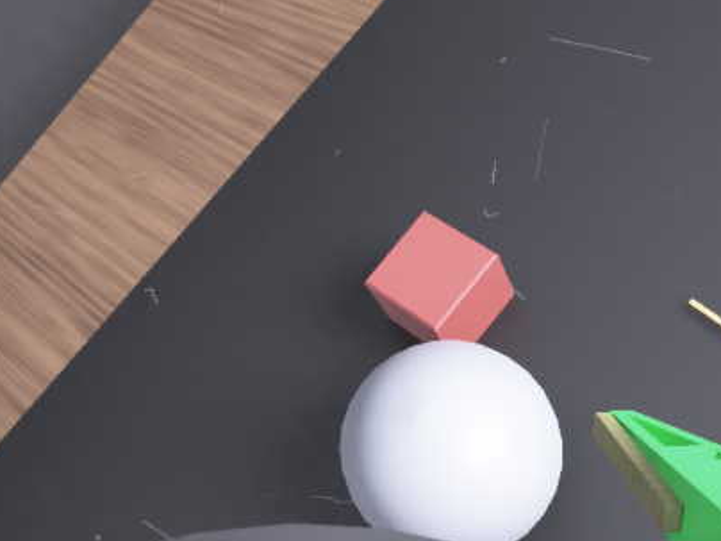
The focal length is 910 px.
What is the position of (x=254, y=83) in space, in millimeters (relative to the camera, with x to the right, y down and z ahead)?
(-49, -86, 421)

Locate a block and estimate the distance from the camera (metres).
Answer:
(439,282), 0.306 metres

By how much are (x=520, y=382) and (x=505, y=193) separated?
0.356 ft

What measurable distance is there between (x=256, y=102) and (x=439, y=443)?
0.22 m

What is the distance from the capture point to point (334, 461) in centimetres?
32.5

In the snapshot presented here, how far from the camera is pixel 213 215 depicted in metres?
0.39

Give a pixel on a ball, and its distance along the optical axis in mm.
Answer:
(452, 445), 246 mm

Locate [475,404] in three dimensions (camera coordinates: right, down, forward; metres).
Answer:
(0.032, 0.037, 0.251)

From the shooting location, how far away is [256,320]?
1.189ft

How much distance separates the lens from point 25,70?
0.62 meters

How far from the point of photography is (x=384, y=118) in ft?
1.27

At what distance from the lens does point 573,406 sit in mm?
307

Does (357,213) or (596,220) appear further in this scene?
(357,213)

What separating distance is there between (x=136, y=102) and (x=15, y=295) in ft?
0.36

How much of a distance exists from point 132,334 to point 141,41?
16.4 cm

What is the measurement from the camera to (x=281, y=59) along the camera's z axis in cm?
42.2

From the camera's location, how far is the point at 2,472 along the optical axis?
36.9 centimetres
